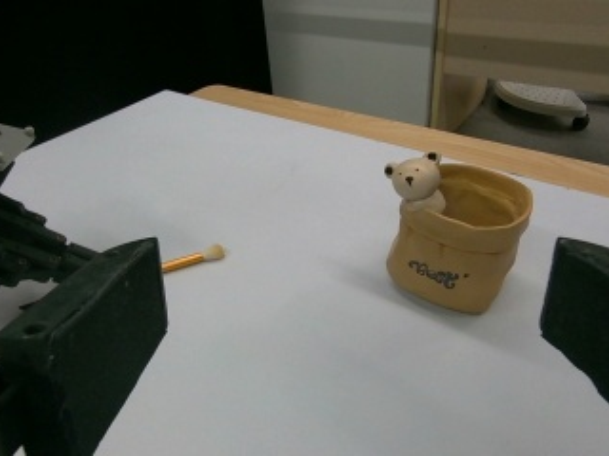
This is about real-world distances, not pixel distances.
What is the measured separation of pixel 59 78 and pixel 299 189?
1229 millimetres

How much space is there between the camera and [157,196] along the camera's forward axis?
434mm

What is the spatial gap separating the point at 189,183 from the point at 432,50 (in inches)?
49.93

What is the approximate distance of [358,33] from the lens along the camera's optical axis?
5.062 ft

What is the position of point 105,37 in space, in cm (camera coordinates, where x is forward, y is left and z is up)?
(135.8, 64.8, 62.5)

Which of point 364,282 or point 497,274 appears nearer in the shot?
point 497,274

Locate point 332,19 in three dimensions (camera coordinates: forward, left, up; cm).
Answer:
(157.4, -10.7, 79.8)

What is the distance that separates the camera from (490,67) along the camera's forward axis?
1361 mm

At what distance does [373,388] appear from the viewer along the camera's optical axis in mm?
241

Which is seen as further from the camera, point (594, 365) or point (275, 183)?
point (275, 183)

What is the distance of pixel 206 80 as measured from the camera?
5.544ft

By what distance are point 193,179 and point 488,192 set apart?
1.003ft

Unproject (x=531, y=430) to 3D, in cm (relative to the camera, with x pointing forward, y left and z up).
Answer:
(21.2, -11.9, -10.6)

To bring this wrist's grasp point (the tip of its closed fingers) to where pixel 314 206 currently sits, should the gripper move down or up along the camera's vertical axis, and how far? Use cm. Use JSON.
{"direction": "up", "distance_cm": 2.7}

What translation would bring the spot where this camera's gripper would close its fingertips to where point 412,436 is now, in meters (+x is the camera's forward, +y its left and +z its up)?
(0.105, -0.045, -0.104)

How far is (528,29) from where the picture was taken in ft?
4.042

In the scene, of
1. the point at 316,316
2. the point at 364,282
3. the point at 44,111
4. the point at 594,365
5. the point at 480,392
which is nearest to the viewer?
the point at 594,365

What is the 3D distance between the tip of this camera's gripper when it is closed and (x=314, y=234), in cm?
24.7

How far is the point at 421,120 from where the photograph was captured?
5.239ft

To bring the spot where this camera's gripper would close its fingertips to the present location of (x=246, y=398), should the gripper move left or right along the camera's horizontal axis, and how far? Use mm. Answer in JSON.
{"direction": "left", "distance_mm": 46}

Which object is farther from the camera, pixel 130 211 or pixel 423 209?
pixel 130 211

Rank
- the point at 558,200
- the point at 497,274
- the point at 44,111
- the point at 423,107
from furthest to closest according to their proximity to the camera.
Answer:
the point at 423,107 > the point at 44,111 > the point at 558,200 > the point at 497,274

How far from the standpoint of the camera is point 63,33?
49.66 inches

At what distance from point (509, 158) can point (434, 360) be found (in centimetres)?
29.8

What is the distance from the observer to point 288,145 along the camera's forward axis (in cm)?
49.5

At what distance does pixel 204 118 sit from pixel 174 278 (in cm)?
32.1

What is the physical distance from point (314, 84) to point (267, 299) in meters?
1.625
